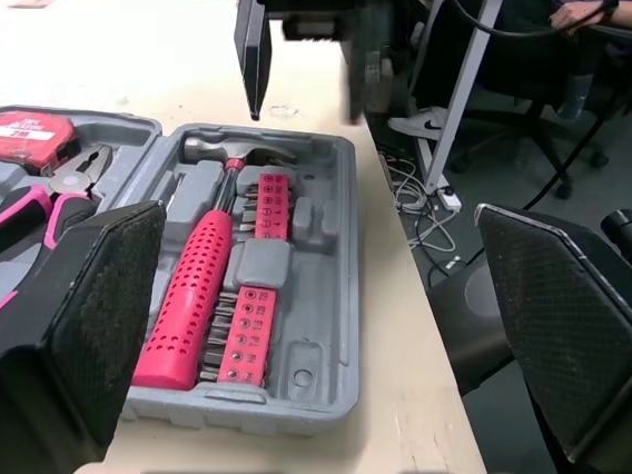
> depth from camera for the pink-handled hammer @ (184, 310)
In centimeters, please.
17.5 centimeters
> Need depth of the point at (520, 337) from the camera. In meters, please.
0.084 meters
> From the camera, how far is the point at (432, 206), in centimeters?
125.5 centimeters
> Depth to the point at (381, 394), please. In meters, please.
0.174 meters
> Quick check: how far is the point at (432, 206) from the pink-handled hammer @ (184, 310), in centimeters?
115.3 centimeters
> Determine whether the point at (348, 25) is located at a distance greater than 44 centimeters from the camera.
no
